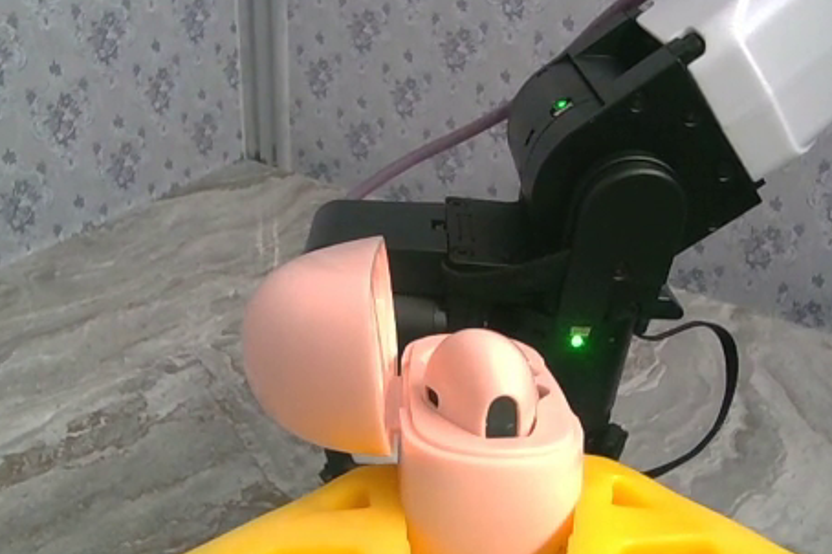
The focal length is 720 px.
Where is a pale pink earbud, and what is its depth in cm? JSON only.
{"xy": [477, 382], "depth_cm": 7.6}
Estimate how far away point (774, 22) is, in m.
0.208
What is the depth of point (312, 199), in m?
0.779
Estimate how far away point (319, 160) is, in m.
0.902
